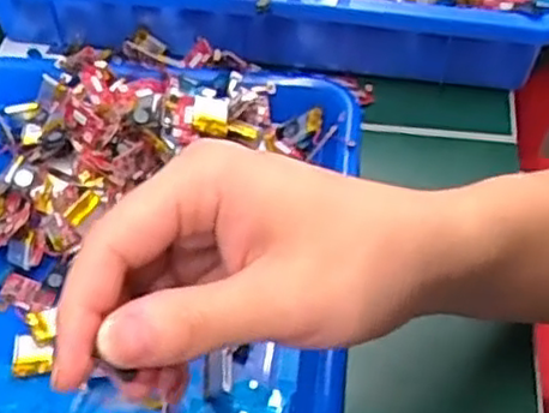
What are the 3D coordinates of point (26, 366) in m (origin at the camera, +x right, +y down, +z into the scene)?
(-0.117, 0.076, 0.372)

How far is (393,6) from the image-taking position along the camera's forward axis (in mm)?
443

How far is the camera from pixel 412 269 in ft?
0.85

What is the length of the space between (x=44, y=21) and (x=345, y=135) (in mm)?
221

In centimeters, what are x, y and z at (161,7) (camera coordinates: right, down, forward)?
(-7.0, -12.3, 47.8)

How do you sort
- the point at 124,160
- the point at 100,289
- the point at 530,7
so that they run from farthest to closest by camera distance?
the point at 530,7
the point at 124,160
the point at 100,289

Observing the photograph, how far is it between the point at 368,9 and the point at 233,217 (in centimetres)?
24.2

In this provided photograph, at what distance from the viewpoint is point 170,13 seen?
1.582 ft

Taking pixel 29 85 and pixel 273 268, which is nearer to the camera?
pixel 273 268

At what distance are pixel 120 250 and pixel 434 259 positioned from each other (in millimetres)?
102

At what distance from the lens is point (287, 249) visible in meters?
0.24

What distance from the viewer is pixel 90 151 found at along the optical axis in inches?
15.57

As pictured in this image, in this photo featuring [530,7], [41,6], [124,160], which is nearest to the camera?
[124,160]

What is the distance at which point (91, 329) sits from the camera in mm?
234

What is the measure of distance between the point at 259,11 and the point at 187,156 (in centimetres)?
22.5

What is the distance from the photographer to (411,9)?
17.47 inches

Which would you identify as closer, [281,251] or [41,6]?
[281,251]

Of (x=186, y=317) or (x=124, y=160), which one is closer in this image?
(x=186, y=317)

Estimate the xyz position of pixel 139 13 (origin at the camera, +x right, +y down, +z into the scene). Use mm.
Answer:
(-85, -122, 489)

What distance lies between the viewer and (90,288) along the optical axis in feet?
0.77

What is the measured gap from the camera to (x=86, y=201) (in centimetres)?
38.4

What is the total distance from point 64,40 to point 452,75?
0.834ft

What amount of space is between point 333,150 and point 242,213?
0.19 metres
